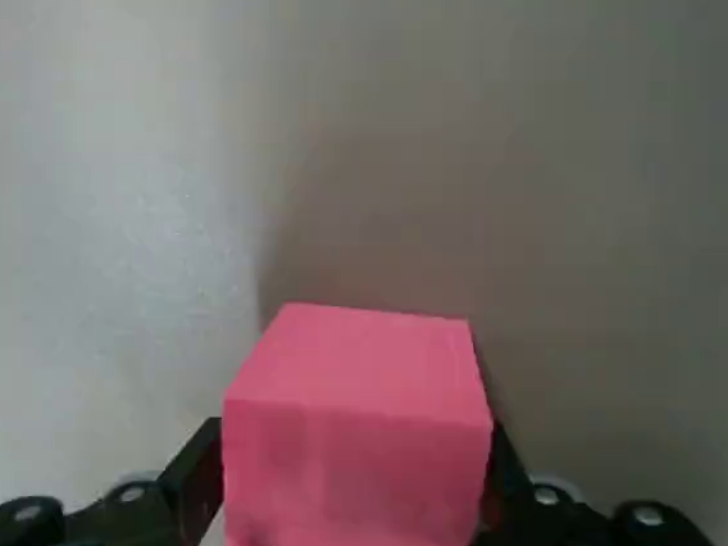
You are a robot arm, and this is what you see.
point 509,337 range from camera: 16.1 cm.
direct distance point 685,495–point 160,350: 19.2 cm.
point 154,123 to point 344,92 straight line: 5.9 cm.
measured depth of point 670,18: 12.9 cm.
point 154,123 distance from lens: 15.2 cm.
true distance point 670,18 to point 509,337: 10.1 cm.
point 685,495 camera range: 17.1 cm.
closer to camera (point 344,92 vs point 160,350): Point 344,92.
